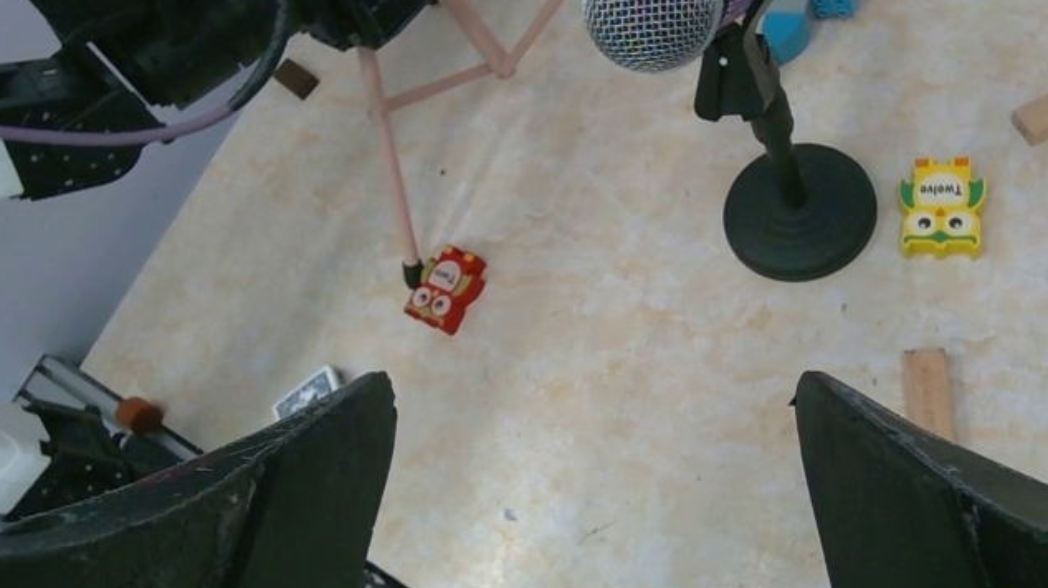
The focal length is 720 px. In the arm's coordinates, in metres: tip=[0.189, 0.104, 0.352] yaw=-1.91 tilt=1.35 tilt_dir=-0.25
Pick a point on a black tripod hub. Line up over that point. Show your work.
Black tripod hub: at (800, 203)
Spot straight below the gripper: (799, 558)
Error right in the image ~ 0.031 m
Error up in the image ~ 0.235 m
Image right, in the arm's axes = (cos(yaw), sin(yaw)) = (cos(-1.91), sin(-1.91)) = (-0.333, -0.943)
Image up, in the arm's axes = (-sin(yaw), cos(yaw)) = (0.943, -0.333)
Move = error right * image right + error up * image up = 0.031 * (-0.333, -0.943) + 0.235 * (0.943, -0.333) = (0.211, -0.107) m
New position = tip + move = (0.189, 0.104) + (0.211, -0.107) = (0.400, -0.003) m
Distance to move = sqrt(0.211**2 + (-0.107)**2) = 0.237 m
Lined up before the move (within 0.02 m)? 0.237 >= 0.02, so no
